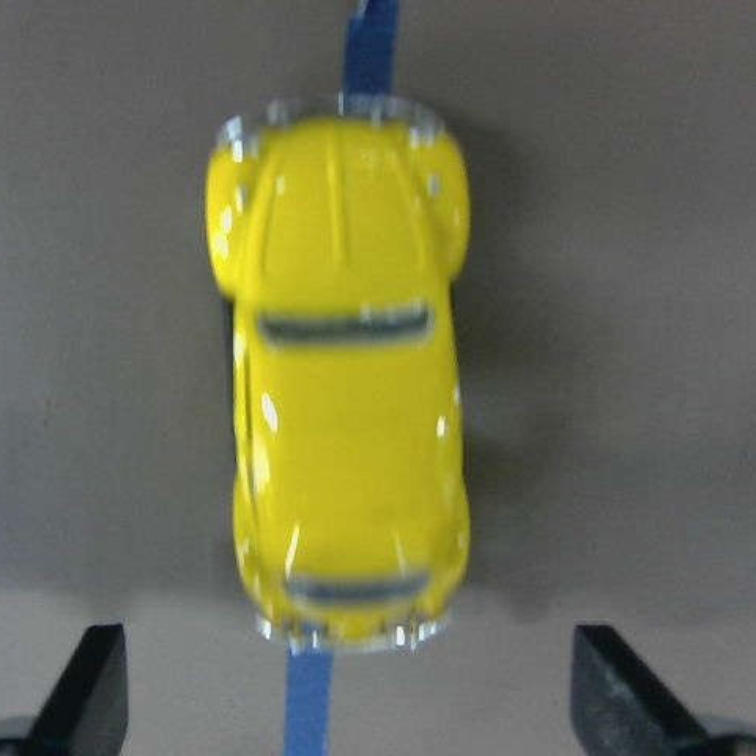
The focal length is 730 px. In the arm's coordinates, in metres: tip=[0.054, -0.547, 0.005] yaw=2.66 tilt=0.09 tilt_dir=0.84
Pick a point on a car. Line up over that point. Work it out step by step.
Car: at (337, 196)
Where the gripper would land: (342, 626)
Gap right in the image ≈ -0.002 m
Gap up in the image ≈ 0.095 m
Image right, in the arm's axes = (cos(yaw), sin(yaw)) = (cos(2.66), sin(2.66)) = (-0.886, 0.463)
Image up, in the arm's axes = (-sin(yaw), cos(yaw)) = (-0.463, -0.886)
Move = gap right × image right + gap up × image up = -0.002 × (-0.886, 0.463) + 0.095 × (-0.463, -0.886) = (-0.042, -0.085) m
New position = tip + move = (0.054, -0.547) + (-0.042, -0.085) = (0.012, -0.632) m
Distance to move = √((-0.042)² + (-0.085)²) = 0.095 m
Lined up before the move (within 0.02 m)? 0.095 ≥ 0.02, so no
